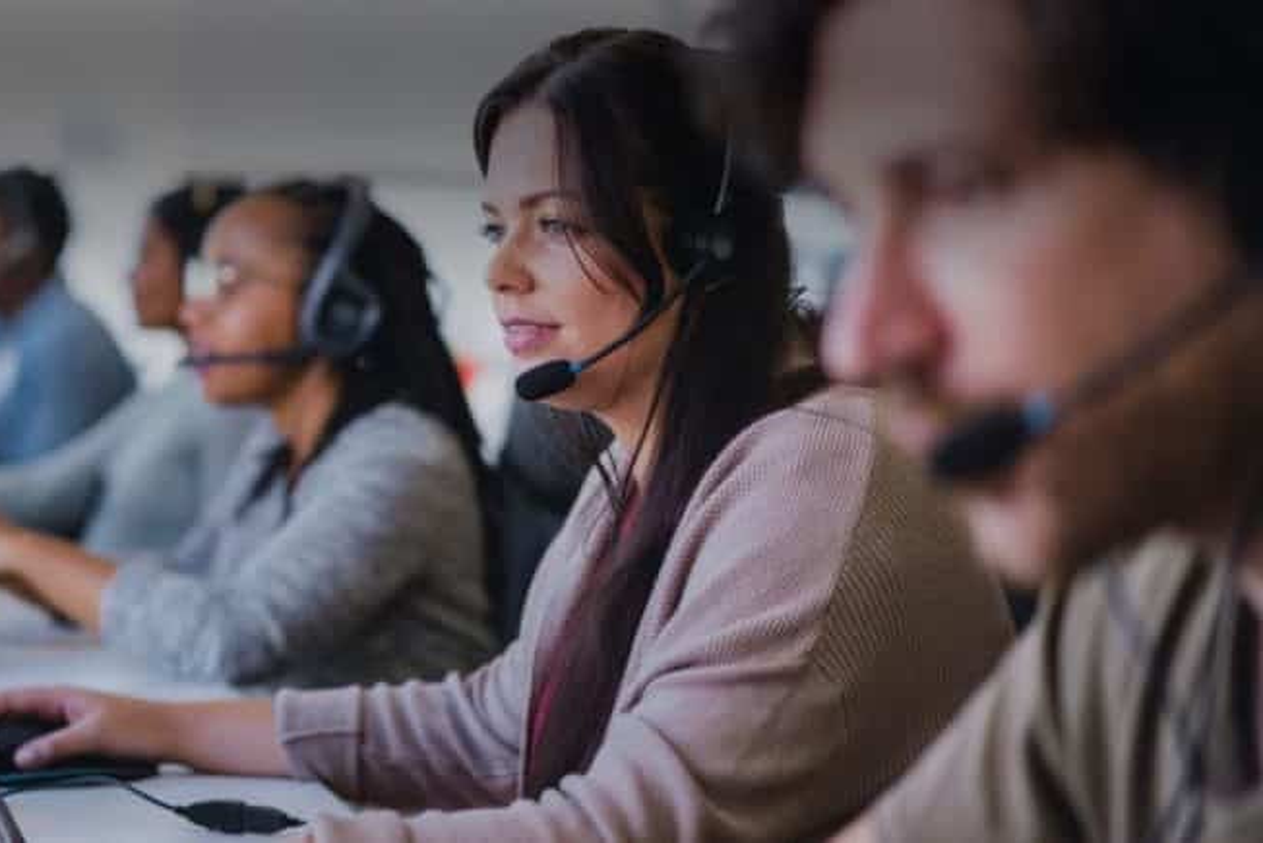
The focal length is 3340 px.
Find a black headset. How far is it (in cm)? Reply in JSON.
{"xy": [341, 285], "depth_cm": 315.4}
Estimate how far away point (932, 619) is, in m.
2.159
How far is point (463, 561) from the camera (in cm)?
304.8
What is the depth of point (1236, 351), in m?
1.556
